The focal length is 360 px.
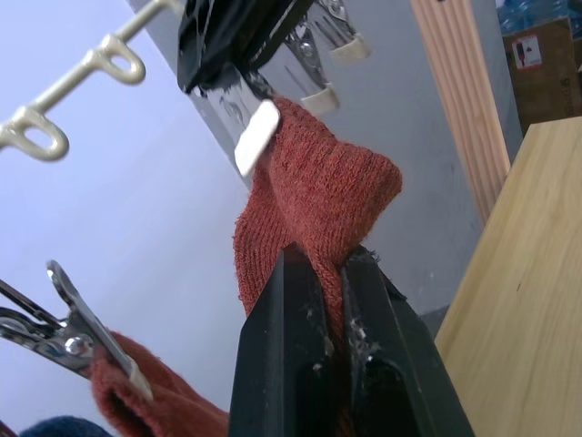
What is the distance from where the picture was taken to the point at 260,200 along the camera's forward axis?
0.337ft

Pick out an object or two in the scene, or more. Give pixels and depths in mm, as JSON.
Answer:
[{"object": "metal clip", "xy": [257, 137], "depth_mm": 101}, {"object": "rust red sock", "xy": [318, 195], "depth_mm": 80}]

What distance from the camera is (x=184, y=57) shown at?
12.4 cm

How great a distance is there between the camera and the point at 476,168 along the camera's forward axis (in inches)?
15.32

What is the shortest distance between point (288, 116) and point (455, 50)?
309mm

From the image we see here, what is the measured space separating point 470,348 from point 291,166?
213 mm

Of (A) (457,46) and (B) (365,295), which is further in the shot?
(A) (457,46)

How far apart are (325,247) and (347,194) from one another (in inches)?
0.49

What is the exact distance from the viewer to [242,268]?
105 mm

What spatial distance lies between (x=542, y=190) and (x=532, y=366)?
0.595 ft

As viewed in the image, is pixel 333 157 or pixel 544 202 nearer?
pixel 333 157

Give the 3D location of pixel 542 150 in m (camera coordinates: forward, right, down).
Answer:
(0.368, 0.264, -0.069)

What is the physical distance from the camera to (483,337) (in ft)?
0.768

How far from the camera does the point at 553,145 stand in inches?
14.47

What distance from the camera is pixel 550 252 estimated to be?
0.856ft

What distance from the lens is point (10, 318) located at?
118 mm

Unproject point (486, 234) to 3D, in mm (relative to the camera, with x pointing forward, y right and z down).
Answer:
(307, 171, 15)

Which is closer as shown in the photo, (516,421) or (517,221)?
(516,421)
